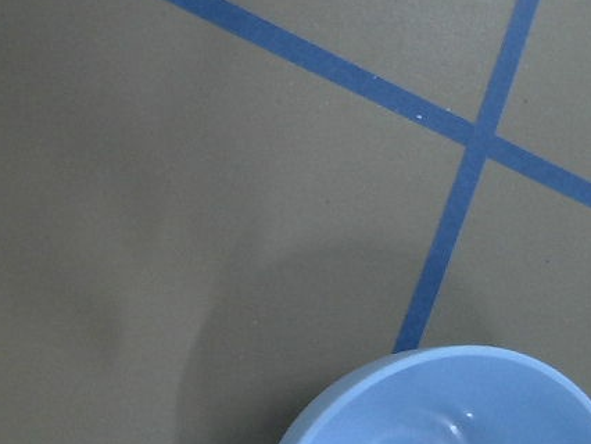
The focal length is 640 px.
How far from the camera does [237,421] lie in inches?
9.35

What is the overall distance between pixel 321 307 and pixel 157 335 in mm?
62

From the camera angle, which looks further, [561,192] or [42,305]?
[561,192]

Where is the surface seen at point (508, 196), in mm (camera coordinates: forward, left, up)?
(269, -89, 11)

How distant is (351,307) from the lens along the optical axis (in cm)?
25.0

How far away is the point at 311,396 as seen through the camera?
245 millimetres

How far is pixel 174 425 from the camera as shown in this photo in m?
0.23

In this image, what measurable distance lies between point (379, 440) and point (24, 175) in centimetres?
16.1

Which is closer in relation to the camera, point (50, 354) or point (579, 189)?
point (50, 354)

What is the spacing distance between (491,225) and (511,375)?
74 millimetres

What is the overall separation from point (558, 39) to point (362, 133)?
9.8 centimetres

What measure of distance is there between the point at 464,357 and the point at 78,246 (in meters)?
0.14

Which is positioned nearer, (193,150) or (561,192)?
(193,150)

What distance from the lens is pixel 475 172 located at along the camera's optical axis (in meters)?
0.26

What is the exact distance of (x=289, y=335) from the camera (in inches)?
9.57

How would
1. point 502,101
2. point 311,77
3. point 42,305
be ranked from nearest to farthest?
point 42,305, point 311,77, point 502,101

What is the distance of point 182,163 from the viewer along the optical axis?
0.763 feet

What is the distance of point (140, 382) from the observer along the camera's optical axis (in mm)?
228

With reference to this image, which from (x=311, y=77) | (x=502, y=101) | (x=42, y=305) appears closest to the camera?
(x=42, y=305)

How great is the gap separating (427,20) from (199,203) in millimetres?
116

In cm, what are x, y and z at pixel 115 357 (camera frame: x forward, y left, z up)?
(22.6, 6.4, -4.8)

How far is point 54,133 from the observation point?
22.1cm

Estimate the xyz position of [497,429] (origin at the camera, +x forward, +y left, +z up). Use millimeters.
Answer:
(239, -76, -78)
